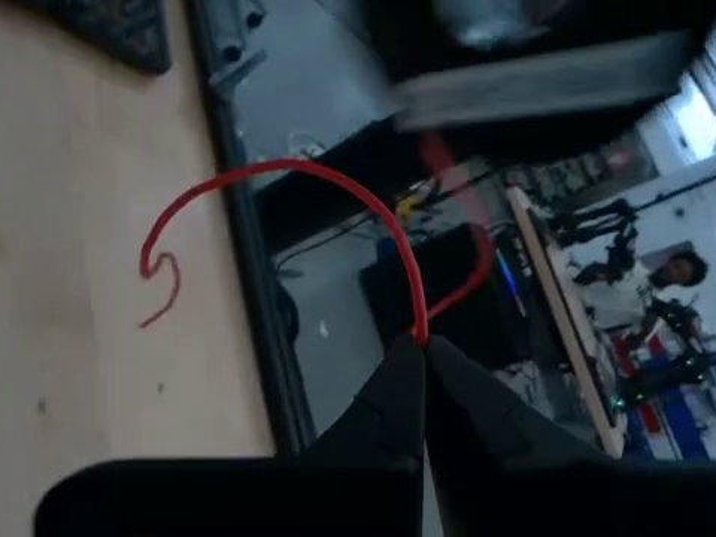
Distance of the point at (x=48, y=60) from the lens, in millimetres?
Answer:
Approx. 336 mm
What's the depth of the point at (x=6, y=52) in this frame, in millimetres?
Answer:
Approx. 311 mm
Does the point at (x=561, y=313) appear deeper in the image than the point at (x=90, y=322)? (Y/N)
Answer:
Y
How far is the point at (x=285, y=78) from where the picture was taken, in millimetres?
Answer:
Approx. 2335 mm
